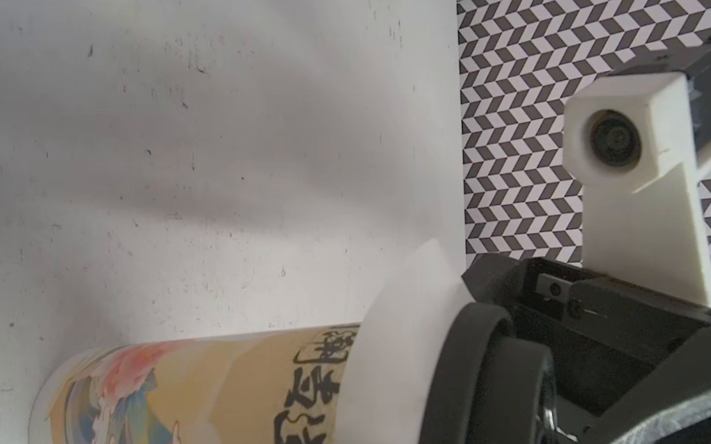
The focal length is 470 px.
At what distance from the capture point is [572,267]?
0.207 meters

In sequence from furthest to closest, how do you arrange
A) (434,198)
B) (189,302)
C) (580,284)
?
1. (434,198)
2. (189,302)
3. (580,284)

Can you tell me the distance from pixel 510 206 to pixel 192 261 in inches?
26.06

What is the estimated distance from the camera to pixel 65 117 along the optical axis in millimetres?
208

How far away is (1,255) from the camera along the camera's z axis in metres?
0.178

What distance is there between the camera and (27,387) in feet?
0.592

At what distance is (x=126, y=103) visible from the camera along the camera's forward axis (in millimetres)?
238

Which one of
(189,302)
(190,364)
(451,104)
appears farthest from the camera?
(451,104)

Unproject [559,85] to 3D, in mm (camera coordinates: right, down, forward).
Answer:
(326, -202, 801)

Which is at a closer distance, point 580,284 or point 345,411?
point 345,411

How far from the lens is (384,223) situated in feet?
1.717

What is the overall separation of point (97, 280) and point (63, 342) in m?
0.030

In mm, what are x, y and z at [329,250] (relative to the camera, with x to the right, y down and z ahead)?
(-23, 26, 409)

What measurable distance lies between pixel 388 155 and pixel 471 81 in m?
0.383

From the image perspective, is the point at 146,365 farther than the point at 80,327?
No

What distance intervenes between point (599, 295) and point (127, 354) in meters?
0.182

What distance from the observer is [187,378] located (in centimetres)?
13.3

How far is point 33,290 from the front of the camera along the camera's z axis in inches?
7.36

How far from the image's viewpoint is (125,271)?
22.6 cm

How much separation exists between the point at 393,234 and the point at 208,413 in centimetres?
43.1

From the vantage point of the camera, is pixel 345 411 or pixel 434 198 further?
pixel 434 198

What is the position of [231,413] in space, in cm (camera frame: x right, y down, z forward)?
(-3.2, 4.7, 11.5)

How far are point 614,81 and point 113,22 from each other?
224 millimetres
